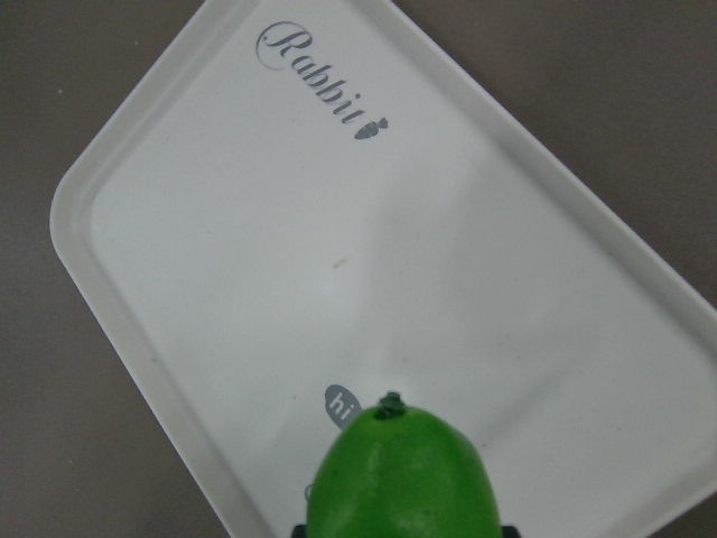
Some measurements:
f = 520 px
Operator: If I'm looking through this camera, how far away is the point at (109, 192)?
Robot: 11.7 inches.
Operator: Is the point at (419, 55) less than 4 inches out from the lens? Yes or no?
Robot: No.
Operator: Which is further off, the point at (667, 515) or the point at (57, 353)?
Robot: The point at (57, 353).
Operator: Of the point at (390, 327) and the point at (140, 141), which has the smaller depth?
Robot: The point at (390, 327).
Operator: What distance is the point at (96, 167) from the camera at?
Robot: 11.6 inches.
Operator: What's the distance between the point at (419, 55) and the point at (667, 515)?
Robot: 8.2 inches.
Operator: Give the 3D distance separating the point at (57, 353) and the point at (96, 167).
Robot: 4.5 inches.
